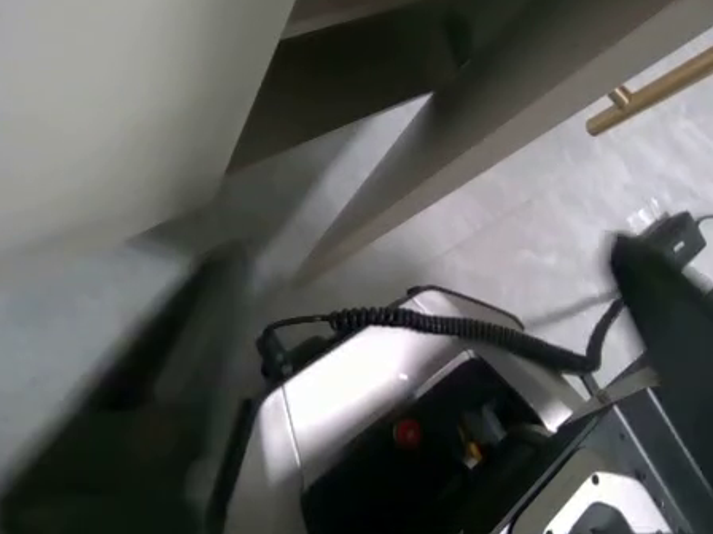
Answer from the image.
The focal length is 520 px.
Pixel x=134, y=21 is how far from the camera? 308 mm
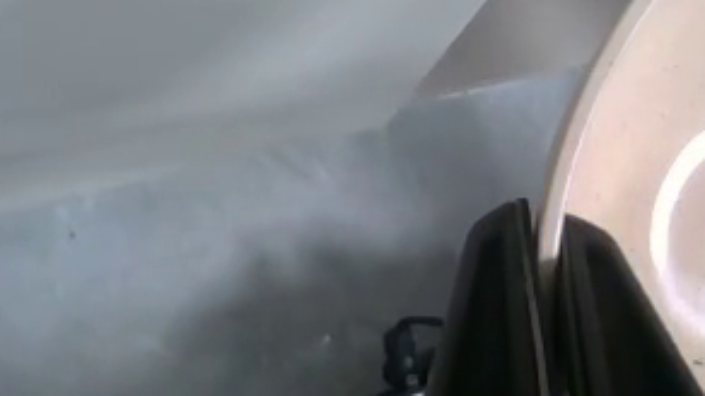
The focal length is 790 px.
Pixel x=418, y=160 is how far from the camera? 845 mm
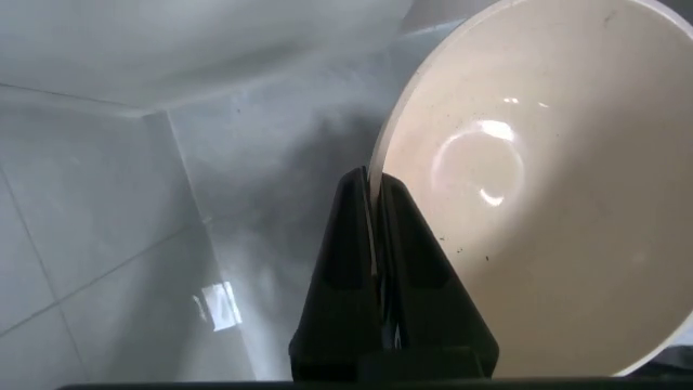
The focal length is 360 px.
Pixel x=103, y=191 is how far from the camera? 461 mm
